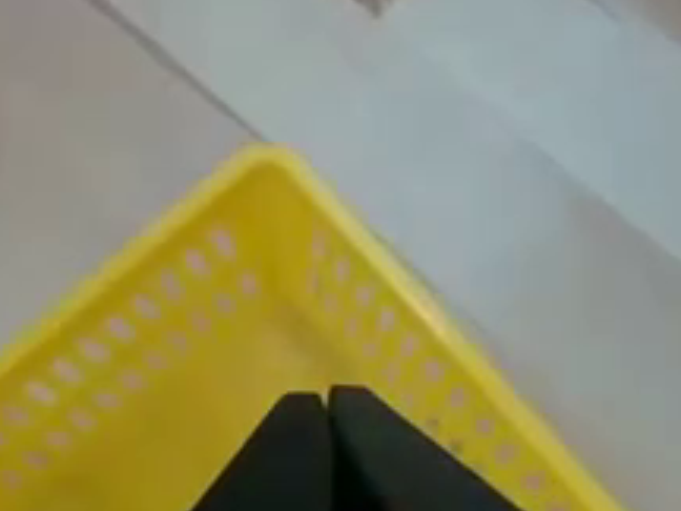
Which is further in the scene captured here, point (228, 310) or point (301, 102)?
point (301, 102)

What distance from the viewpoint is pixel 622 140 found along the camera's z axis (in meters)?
0.264

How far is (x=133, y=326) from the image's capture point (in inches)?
8.54

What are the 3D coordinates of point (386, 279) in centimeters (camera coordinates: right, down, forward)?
(0.8, 0.4, 19.6)

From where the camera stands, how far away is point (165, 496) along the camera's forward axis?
242 millimetres

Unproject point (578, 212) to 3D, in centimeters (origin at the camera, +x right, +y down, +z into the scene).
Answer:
(5.7, -1.0, 26.0)

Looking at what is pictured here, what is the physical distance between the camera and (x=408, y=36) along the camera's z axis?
0.899ft

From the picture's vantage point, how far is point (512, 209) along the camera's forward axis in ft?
0.855

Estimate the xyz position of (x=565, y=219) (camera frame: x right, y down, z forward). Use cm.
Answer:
(5.4, -0.9, 26.0)

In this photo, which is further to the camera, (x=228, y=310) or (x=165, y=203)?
(x=165, y=203)

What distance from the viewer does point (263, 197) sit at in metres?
0.213

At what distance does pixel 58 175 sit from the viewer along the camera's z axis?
10.55 inches

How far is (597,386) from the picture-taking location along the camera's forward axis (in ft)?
0.816

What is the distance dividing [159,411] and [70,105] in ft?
0.286

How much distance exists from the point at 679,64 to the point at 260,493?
219mm

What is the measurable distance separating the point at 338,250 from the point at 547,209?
73mm

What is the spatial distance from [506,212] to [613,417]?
54 millimetres

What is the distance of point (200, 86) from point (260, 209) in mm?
69

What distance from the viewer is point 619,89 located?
0.878 ft

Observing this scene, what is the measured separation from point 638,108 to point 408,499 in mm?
206
